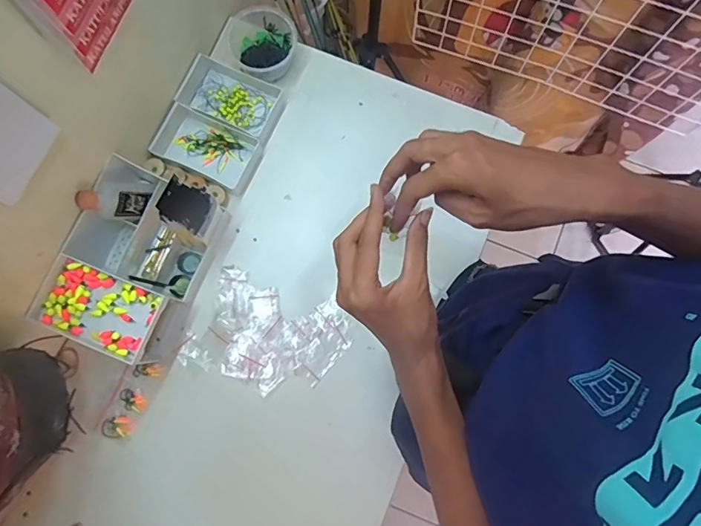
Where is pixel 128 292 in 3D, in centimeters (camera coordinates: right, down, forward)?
(-27.4, 3.6, 58.1)

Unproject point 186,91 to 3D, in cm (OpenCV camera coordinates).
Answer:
(-24.1, -25.3, 69.1)

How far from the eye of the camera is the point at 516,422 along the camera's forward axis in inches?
13.87

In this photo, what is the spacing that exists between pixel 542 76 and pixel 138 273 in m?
0.857

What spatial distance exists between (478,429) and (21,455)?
0.455m

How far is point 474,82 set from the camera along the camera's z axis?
1.203 metres

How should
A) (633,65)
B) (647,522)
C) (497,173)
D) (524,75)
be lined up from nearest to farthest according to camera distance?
1. (647,522)
2. (497,173)
3. (633,65)
4. (524,75)

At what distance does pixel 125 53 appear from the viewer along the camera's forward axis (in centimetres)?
67.9

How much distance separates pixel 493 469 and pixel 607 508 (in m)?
0.118

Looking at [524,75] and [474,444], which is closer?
[474,444]

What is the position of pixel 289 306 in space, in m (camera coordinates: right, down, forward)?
(-0.087, 0.061, 0.665)

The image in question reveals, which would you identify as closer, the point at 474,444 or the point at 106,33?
the point at 474,444

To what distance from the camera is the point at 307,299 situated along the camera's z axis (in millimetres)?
668

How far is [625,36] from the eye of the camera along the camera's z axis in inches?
31.31

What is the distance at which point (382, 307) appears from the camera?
0.370 metres

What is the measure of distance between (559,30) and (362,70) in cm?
42.1

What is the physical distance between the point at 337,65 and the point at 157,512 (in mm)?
684

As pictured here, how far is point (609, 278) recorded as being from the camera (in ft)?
1.224

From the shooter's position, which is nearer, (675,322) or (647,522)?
(647,522)

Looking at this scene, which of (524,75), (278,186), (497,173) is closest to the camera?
(497,173)

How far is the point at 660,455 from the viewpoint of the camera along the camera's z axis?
23.4 cm

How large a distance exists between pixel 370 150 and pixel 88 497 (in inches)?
24.37

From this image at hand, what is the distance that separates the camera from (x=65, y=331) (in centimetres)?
56.7
